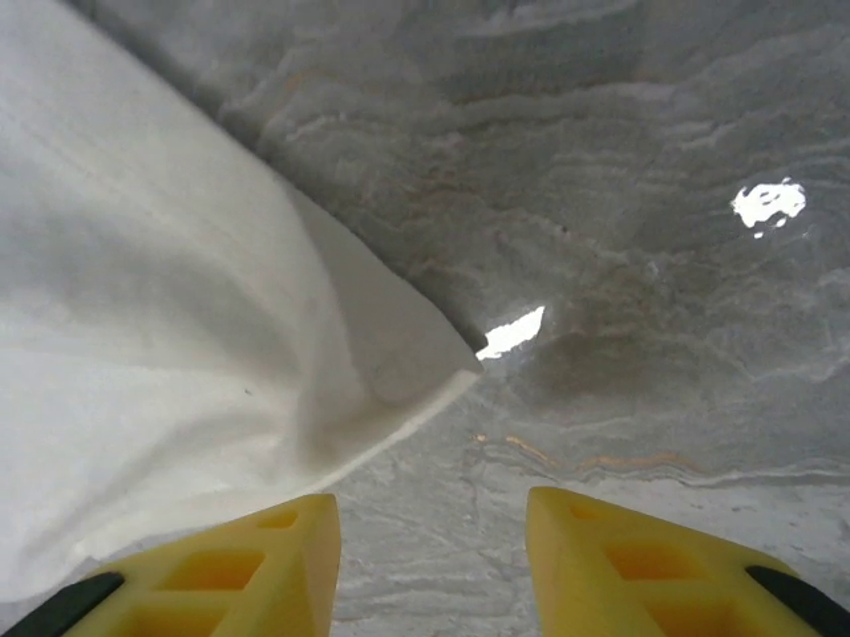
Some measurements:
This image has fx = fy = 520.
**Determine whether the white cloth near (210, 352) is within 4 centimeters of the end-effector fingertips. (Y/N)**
N

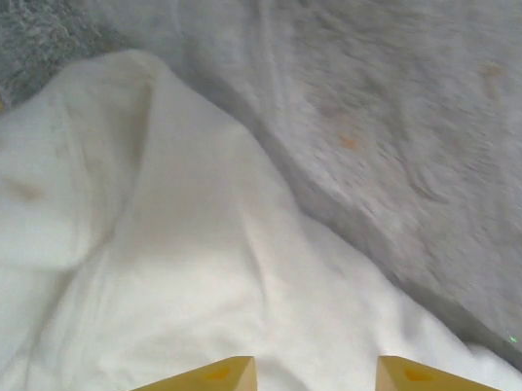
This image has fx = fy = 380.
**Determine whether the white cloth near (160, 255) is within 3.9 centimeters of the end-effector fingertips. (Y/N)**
N

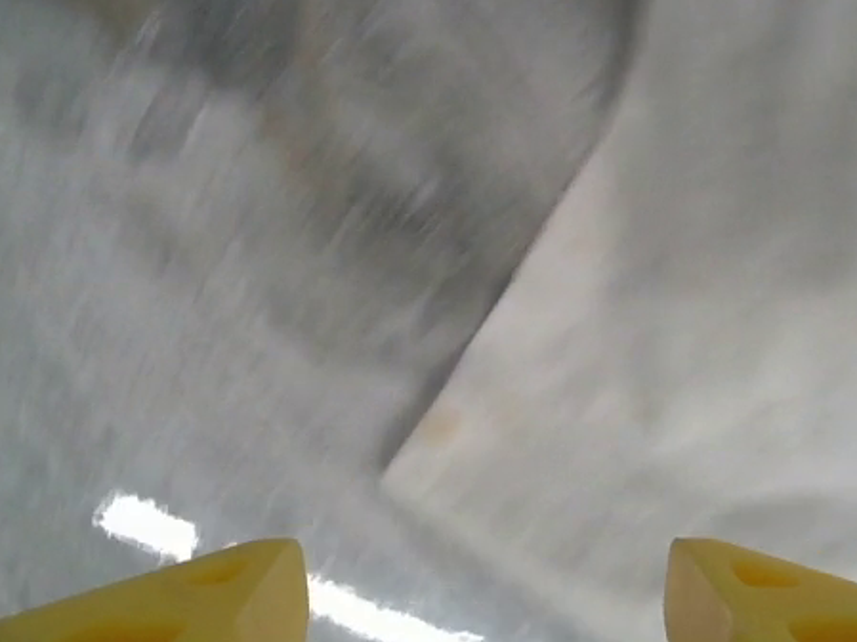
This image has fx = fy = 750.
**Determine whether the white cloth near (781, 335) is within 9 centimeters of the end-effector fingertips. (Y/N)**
N

